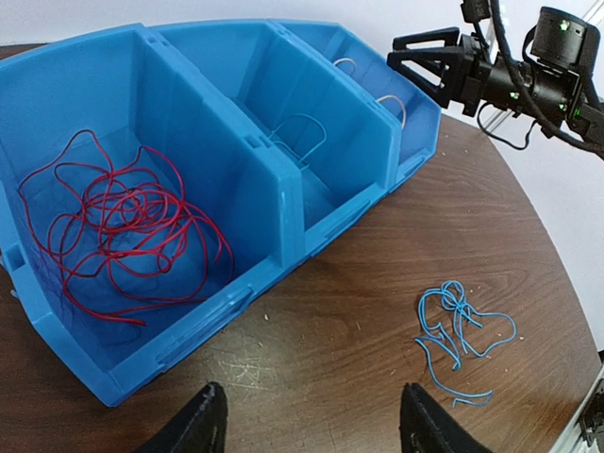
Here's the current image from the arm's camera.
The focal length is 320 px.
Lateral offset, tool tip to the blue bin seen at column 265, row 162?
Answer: 2.8cm to the left
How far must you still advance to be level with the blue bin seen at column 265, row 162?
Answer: approx. 11.5cm
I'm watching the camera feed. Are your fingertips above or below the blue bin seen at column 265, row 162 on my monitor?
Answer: below
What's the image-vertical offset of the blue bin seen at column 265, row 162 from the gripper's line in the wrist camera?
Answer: 5.2cm up
